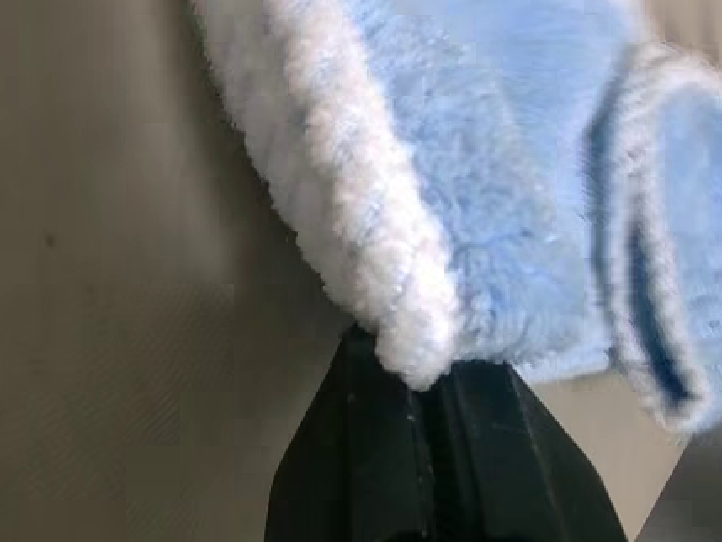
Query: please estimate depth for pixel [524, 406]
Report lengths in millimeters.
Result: Its depth is about 70 mm.
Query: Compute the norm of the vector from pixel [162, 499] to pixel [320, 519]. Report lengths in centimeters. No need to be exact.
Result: Somewhere around 3 cm.
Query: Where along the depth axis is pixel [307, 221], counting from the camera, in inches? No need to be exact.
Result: Its depth is about 3 in.
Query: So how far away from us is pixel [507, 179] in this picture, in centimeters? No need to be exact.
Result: Pixel [507, 179] sits about 8 cm away.
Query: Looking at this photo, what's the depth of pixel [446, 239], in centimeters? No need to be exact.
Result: Somewhere near 8 cm.
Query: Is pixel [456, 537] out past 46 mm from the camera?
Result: Yep
